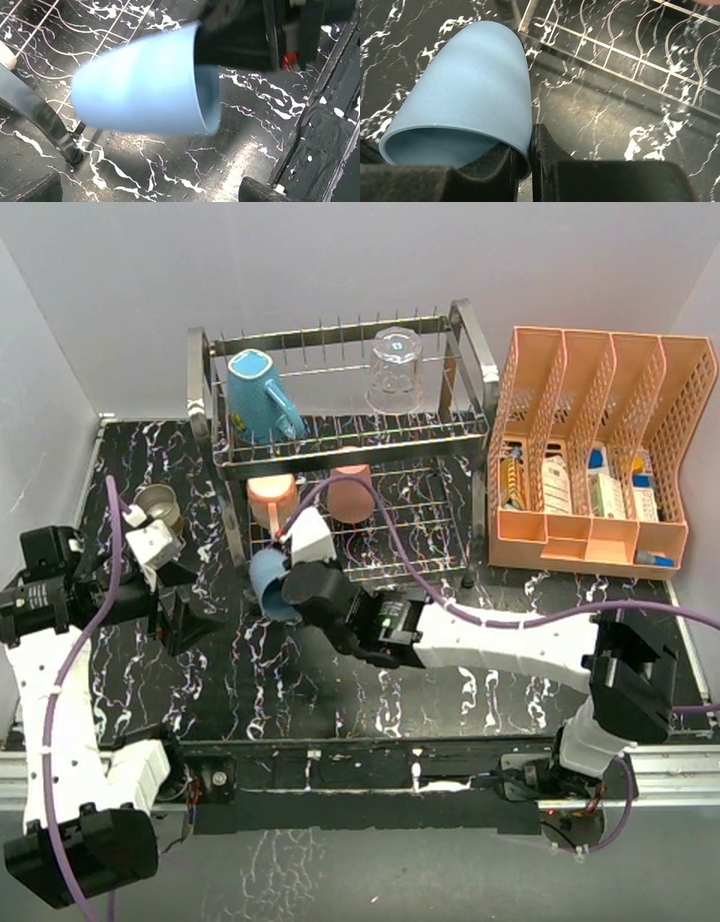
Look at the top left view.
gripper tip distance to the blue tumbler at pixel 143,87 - 3 in
